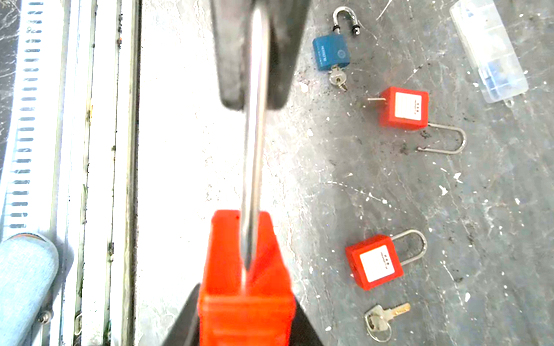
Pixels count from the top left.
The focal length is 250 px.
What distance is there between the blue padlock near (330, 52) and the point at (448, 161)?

about 18.7 centimeters

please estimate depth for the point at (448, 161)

about 32.7 centimeters

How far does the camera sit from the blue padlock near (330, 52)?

about 29.2 centimeters

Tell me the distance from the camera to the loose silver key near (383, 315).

about 30.0 centimeters

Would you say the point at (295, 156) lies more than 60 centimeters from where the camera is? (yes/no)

no

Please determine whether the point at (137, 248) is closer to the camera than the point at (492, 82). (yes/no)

yes

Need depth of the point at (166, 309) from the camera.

about 25.8 centimeters

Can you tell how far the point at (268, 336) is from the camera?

about 6.5 centimeters

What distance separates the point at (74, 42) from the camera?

about 24.9 centimeters

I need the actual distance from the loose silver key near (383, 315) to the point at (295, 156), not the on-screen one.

about 18.8 centimeters

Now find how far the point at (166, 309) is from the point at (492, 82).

about 44.3 centimeters

